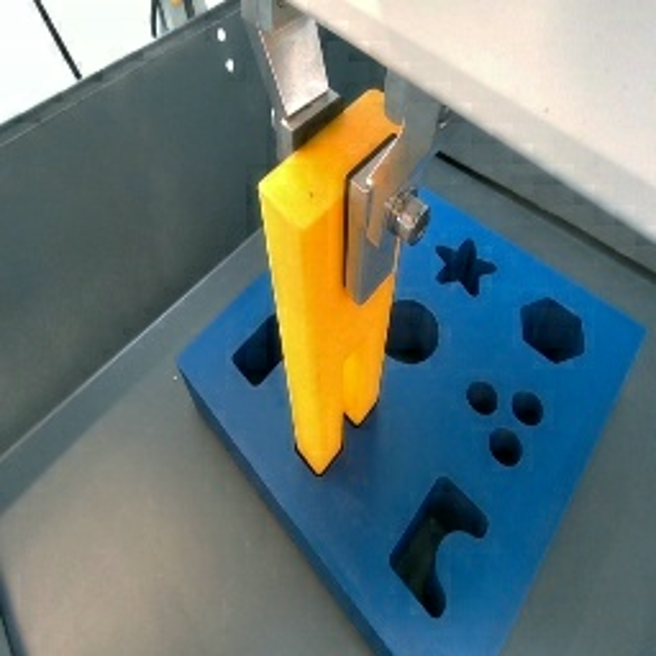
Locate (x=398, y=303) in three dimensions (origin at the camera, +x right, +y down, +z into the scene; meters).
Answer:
(0.057, -0.013, 0.294)

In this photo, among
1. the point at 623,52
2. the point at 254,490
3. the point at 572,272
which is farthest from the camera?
the point at 572,272

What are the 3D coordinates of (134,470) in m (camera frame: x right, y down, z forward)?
(-0.138, 0.079, 0.296)

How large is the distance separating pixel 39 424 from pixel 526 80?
376 millimetres

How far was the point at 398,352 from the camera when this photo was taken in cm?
32.5

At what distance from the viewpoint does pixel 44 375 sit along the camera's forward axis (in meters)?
0.315

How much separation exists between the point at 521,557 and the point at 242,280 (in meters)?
0.281

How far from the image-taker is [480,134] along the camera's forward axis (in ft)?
1.398

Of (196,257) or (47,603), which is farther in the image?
(196,257)

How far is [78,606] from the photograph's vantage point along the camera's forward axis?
253 mm

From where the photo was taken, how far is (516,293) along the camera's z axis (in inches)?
11.31

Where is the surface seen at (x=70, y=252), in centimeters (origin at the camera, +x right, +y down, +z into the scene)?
(-19.3, -4.4, 30.5)

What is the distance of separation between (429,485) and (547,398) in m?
0.088

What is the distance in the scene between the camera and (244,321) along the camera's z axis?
0.960 ft

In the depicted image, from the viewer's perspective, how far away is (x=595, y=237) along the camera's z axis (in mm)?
368

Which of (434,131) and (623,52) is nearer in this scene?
(623,52)

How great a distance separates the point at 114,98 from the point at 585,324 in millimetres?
362

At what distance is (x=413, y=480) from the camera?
0.227 metres

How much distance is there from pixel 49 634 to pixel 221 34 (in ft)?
1.168

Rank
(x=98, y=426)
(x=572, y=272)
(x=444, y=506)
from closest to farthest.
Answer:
(x=444, y=506) → (x=98, y=426) → (x=572, y=272)

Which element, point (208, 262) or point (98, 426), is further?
point (208, 262)

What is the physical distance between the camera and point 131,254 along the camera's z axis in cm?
33.8

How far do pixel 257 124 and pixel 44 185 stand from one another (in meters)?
0.185
